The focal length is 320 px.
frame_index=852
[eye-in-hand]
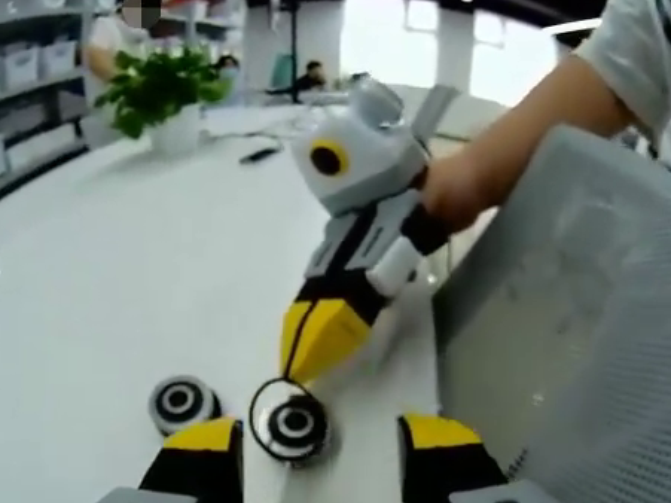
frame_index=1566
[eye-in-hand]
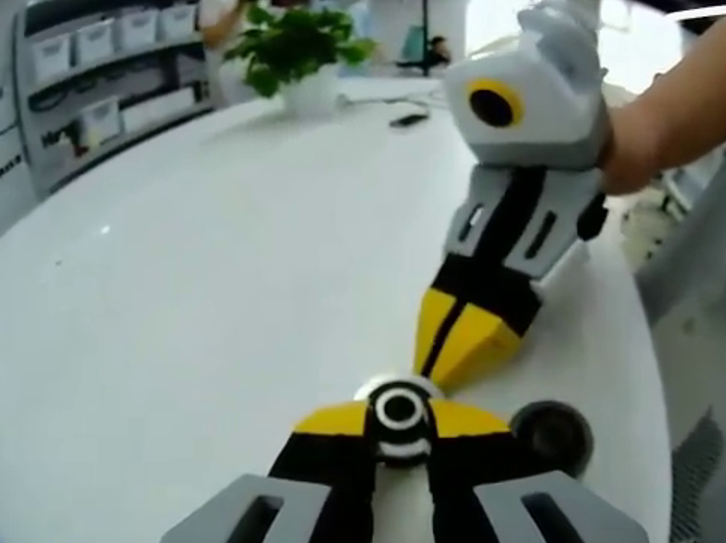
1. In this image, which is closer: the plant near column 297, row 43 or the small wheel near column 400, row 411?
the small wheel
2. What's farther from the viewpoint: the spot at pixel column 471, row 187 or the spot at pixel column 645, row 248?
the spot at pixel column 645, row 248
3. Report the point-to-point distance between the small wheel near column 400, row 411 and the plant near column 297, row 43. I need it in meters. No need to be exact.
0.73m
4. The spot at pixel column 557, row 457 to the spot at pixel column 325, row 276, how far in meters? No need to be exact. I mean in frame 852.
0.18m
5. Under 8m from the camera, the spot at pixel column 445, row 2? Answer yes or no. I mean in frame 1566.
yes
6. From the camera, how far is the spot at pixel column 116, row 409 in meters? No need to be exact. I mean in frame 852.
0.15m
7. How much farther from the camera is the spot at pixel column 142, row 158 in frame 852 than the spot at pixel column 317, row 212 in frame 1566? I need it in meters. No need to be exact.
0.42m
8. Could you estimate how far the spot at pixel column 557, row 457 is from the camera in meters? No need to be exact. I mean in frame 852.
0.11m
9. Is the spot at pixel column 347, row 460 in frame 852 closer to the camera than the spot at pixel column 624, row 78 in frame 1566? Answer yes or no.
yes
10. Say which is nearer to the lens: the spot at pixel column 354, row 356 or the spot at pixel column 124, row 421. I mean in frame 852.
the spot at pixel column 124, row 421
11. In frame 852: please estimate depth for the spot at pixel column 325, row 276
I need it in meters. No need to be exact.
0.20m
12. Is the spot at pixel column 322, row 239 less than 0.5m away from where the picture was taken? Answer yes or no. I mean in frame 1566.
yes
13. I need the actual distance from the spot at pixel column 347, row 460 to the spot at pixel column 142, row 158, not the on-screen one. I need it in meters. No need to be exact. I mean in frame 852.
0.87m
